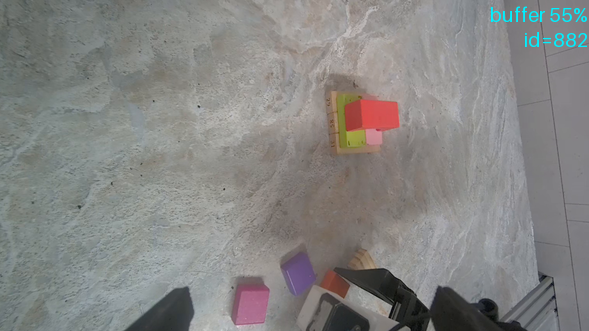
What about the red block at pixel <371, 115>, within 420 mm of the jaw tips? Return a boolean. true
